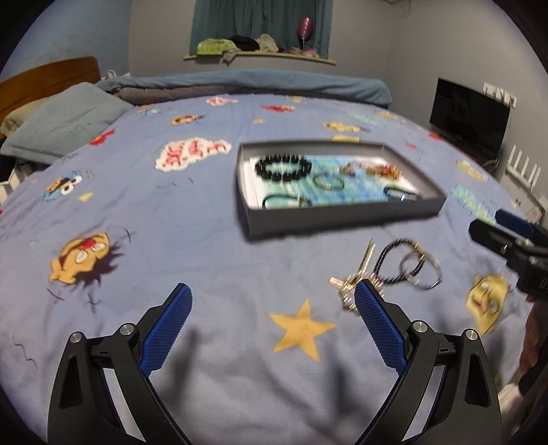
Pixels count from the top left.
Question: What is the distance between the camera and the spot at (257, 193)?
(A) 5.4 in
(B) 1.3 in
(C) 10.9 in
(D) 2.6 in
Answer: (C) 10.9 in

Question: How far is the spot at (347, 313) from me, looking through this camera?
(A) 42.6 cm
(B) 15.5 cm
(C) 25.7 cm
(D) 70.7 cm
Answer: (B) 15.5 cm

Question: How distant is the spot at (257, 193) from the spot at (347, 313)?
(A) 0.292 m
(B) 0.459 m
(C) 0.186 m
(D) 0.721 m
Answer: (C) 0.186 m

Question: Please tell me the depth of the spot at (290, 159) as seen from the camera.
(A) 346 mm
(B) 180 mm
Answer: (A) 346 mm

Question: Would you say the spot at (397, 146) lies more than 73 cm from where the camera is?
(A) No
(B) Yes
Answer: (A) No

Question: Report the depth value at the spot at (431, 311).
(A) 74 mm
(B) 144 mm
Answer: (B) 144 mm

